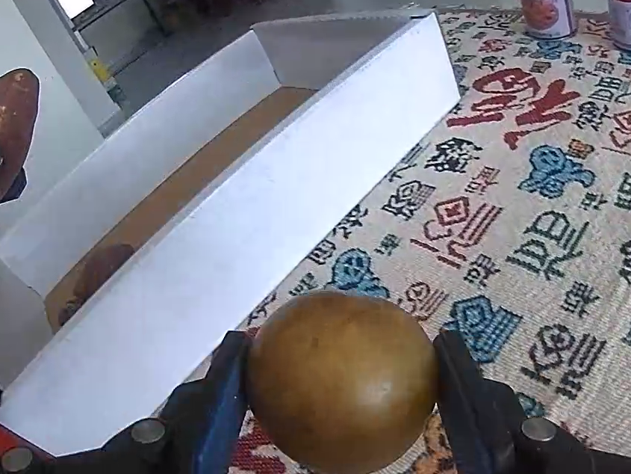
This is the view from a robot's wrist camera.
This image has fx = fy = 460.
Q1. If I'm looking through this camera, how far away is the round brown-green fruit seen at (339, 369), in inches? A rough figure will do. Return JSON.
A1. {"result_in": 4}

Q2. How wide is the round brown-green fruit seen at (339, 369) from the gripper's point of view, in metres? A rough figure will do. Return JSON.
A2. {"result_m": 0.04}

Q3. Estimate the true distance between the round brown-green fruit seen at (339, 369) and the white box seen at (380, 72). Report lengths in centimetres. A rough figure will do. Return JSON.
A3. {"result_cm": 31}

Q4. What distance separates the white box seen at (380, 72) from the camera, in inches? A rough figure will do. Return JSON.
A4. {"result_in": 14}

